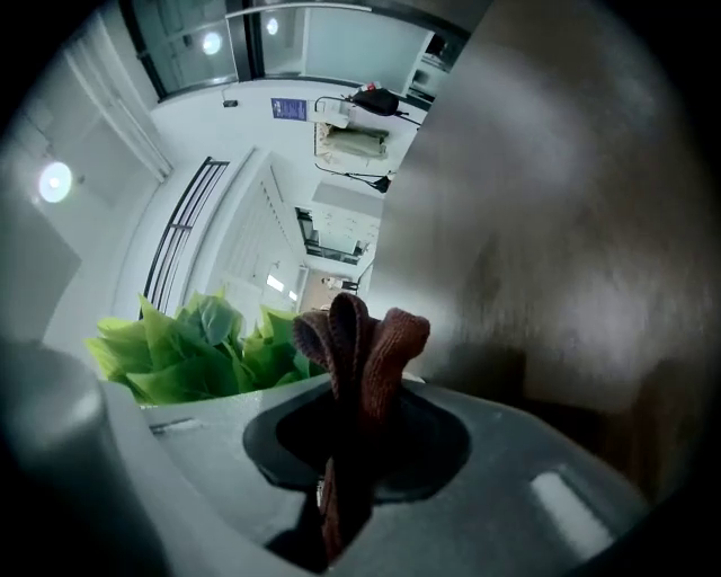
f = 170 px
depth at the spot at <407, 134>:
145.0 cm
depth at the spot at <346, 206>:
245.2 cm
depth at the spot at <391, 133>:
146.4 cm
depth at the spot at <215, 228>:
157.5 cm
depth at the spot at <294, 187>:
254.9 cm
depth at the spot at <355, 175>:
202.9 cm
